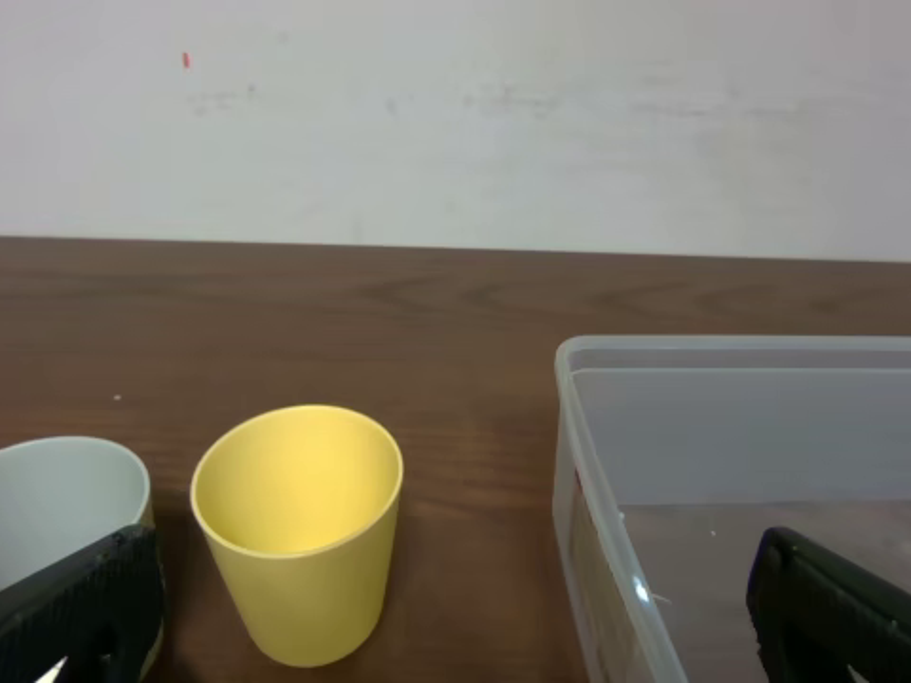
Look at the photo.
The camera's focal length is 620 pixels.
Which direction, right or left as seen by the camera, moves the yellow cup located at (x=298, y=475) horizontally farther from the white cup located at (x=40, y=496)? Answer: right
If the robot shifts sideways to the camera's right, does it go away from or toward the white cup located at (x=40, y=496)? Answer: away from
Dragging the yellow cup located at (x=298, y=475) to the left in the image: away from the centre or toward the centre? Answer: away from the centre
